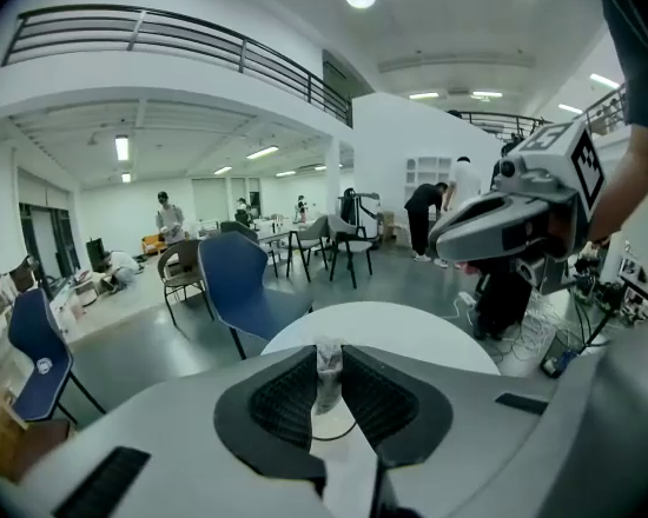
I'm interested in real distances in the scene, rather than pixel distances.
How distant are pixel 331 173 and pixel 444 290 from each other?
3705 millimetres

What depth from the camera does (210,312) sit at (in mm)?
1635

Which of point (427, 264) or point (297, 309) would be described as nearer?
point (297, 309)

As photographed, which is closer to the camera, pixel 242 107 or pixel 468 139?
pixel 242 107

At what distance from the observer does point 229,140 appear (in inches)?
143.46

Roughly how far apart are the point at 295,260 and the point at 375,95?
5.059 metres

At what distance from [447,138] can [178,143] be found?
644.8cm

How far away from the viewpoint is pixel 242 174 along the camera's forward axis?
20.145 ft

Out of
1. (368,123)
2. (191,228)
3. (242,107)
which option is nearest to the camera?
(242,107)

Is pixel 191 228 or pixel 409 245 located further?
pixel 191 228

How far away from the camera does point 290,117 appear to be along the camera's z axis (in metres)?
2.785

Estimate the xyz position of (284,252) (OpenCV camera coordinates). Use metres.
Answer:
(-0.875, -0.144, 3.893)

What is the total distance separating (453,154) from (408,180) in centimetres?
130.6

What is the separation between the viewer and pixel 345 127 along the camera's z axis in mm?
4174

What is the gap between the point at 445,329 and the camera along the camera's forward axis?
0.437 m

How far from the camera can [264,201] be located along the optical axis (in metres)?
6.918

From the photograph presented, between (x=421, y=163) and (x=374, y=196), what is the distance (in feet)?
5.063

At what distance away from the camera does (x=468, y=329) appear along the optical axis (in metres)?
1.397

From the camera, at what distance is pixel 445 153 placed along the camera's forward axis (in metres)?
3.404

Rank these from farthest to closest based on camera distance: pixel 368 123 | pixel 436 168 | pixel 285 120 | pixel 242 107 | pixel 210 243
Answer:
pixel 368 123, pixel 436 168, pixel 285 120, pixel 242 107, pixel 210 243

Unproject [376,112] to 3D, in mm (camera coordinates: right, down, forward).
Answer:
(1417, -4054, 3973)

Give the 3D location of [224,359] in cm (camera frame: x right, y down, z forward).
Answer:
(-81.5, 82.0, 123.6)

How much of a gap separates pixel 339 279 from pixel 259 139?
4232mm
